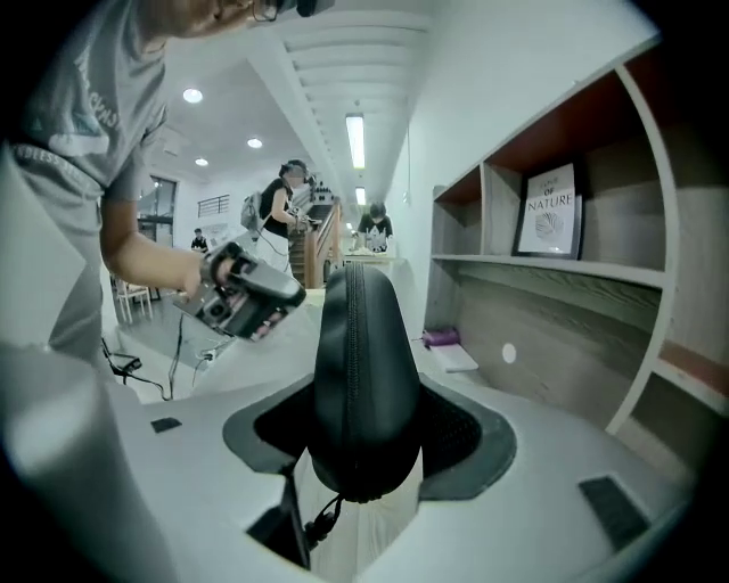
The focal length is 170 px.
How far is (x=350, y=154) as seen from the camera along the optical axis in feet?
8.305

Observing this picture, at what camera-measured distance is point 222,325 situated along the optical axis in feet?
0.631

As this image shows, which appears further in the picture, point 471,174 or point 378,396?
point 471,174

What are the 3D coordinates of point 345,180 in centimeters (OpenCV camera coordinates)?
(-45.6, -258.8, 360.5)

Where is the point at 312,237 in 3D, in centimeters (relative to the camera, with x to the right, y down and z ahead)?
(-80.5, -82.7, 251.5)

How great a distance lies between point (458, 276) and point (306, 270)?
2329mm

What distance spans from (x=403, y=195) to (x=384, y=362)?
80.12 inches

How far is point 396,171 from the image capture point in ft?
7.421

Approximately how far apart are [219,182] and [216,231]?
59.96 inches

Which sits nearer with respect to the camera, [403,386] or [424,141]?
[403,386]

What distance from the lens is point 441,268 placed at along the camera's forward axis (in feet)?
2.024

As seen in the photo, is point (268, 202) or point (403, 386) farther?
point (268, 202)

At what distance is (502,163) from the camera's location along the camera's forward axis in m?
0.252

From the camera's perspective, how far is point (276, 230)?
3.973 ft

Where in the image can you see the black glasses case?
(361, 376)

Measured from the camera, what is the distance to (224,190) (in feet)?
12.486

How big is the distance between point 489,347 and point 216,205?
655.5cm

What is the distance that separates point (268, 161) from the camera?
11.841 feet
